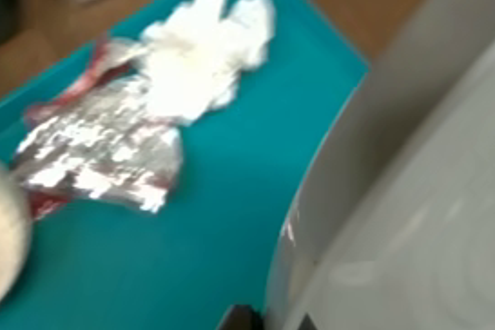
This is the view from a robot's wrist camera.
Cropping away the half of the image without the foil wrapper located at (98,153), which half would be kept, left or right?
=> Left
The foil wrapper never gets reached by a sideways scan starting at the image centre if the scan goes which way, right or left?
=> Right
